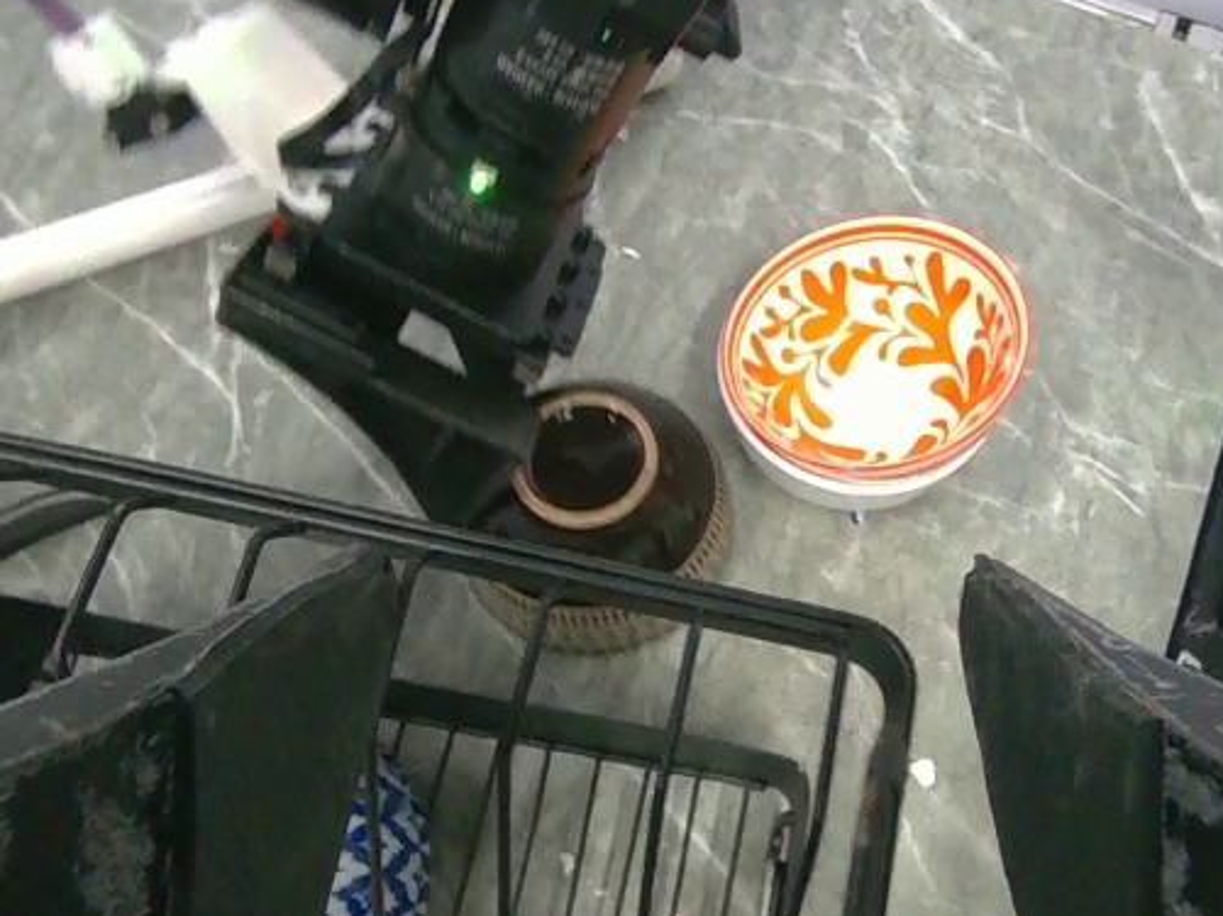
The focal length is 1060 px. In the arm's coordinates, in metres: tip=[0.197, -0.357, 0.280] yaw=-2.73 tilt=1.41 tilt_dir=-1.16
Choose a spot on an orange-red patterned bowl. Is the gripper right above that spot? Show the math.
Orange-red patterned bowl: at (877, 345)
Going straight down, the gripper lands at: (679, 861)
Error right in the picture ≈ 0.077 m
Error up in the picture ≈ 0.200 m
Picture right, in the arm's axes = (cos(yaw), sin(yaw)) = (cos(-2.73), sin(-2.73)) = (-0.916, -0.400)
Picture up, in the arm's axes = (-sin(yaw), cos(yaw)) = (0.400, -0.916)
Move = error right * picture right + error up * picture up = 0.077 * (-0.916, -0.400) + 0.200 * (0.400, -0.916) = (0.009, -0.214) m
Target = tip + move = (0.197, -0.357) + (0.009, -0.214) = (0.206, -0.571) m
Distance to move = sqrt(0.009^2 + (-0.214)^2) = 0.214 m
Lined up (within 0.02 m)? 0.214 >= 0.02, so no
